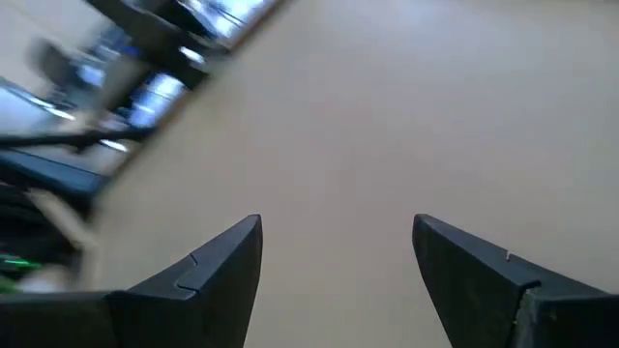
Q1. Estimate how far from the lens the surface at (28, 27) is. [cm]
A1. 212.1 cm.

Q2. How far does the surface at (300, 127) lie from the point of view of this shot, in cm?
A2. 39.4 cm.

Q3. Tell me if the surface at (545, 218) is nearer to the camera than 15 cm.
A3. No.

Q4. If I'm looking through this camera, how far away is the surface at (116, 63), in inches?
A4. 22.0 in.

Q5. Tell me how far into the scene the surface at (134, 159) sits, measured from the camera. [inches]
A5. 25.0 in.

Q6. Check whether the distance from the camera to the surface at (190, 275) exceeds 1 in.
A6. Yes.

